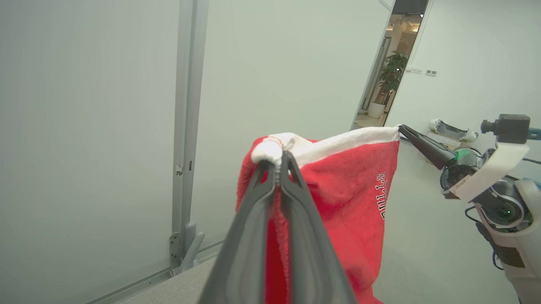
pale wall pixel	x=85, y=106
sensor-to-potted plant distance	402.0 centimetres
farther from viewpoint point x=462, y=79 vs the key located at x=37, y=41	not in frame
distance camera to the doorway	376.4 centimetres
point x=337, y=25 z-depth	85.6 centimetres
